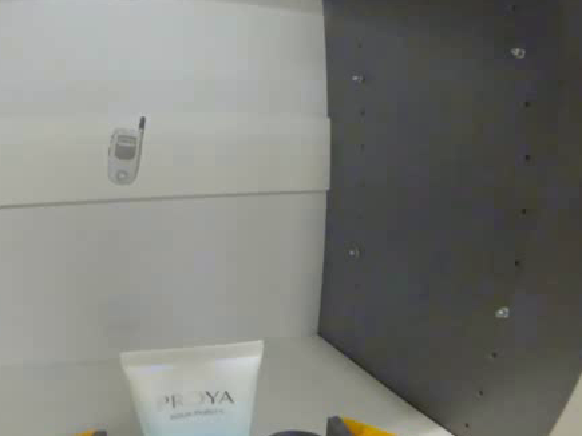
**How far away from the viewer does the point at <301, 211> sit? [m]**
0.419 m

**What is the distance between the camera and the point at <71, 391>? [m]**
0.296 m

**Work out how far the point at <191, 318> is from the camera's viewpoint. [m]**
0.391 m

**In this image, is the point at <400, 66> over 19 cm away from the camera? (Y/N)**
Y

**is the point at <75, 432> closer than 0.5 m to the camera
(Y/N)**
Y

